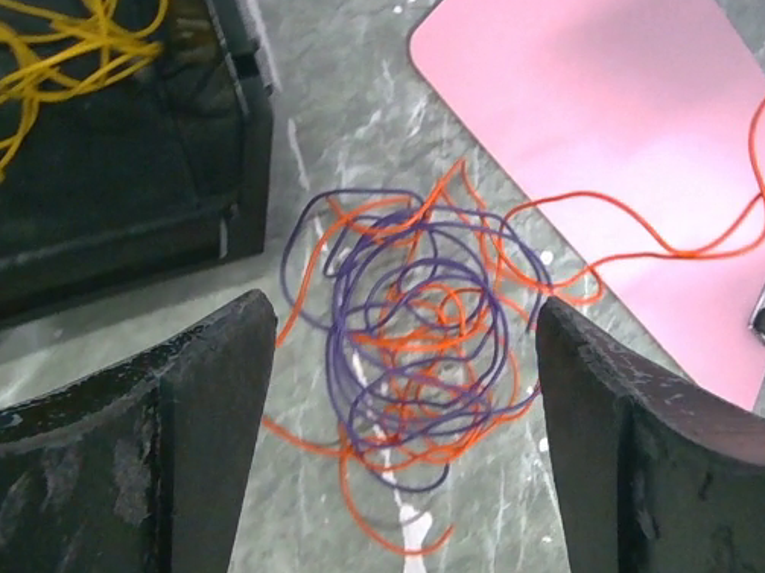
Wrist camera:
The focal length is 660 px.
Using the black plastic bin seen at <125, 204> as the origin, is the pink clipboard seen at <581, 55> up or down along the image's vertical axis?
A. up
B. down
A. up

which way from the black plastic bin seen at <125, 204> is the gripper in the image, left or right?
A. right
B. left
A. right

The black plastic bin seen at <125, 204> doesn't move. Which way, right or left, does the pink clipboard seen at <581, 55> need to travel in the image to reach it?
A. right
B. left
B. left

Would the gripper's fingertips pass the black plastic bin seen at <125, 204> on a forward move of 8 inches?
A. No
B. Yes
B. Yes

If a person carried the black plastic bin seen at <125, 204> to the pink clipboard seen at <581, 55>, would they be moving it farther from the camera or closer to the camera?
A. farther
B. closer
A. farther

